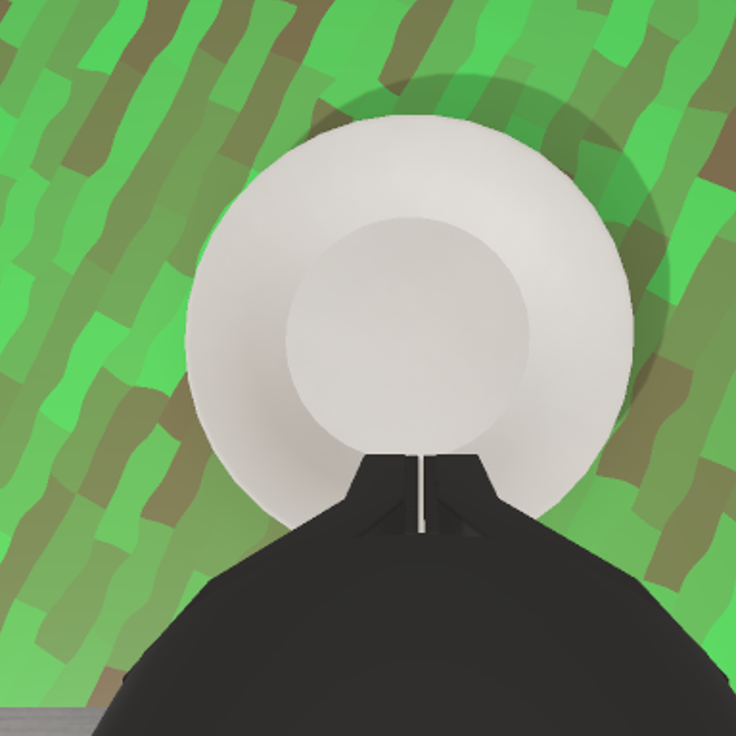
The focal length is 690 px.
Question: camera to the plate located at [409, 317] distance pls
Give it in inches.
Answer: 14.0 inches.

Question: Could you estimate how far pixel [299, 441] is from the camera? Give it in inches.
Answer: 13.9 inches.

Question: nearer the camera? pixel [25, 198] or pixel [710, 131]
Answer: Pixel [710, 131].

Question: please estimate depth for pixel [125, 411]
Give it in inches.
Answer: 15.0 inches.

Question: At what distance from the camera does pixel [439, 367] appear? Give it in inches.
Answer: 13.8 inches.

Question: Pixel [422, 367] — depth? Give it in inches.
Answer: 13.9 inches.

Question: Find the real distance, not the image one, between pixel [422, 367] and the plate located at [409, 317]. Give it in inches.
Answer: 1.1 inches.

